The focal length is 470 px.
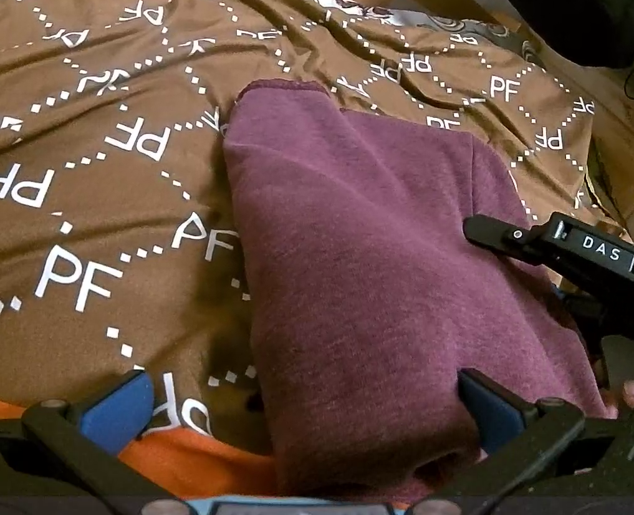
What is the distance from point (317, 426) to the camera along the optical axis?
0.431 ft

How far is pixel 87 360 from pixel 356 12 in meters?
0.494

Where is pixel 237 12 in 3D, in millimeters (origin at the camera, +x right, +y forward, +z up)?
(-64, 341, 203)

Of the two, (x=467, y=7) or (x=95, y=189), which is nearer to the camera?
(x=95, y=189)

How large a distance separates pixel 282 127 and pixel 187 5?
0.510ft

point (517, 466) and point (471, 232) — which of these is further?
point (471, 232)

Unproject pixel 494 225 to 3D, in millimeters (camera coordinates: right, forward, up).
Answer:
(98, 242, 18)

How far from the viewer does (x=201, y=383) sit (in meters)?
0.164

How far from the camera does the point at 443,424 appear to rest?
12.5 centimetres

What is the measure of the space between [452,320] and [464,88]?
34.8 centimetres

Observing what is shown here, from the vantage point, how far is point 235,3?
1.135ft

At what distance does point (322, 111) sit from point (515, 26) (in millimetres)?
558

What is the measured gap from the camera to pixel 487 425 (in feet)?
0.379

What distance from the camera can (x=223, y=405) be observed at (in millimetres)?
163

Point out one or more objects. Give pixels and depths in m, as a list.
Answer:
- folded maroon garment (379, 270): 0.163 m
- brown patterned bedspread (5, 145): 0.170 m

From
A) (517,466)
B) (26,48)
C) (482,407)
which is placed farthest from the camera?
(26,48)

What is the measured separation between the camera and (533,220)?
0.378 m

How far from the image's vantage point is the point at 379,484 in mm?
127
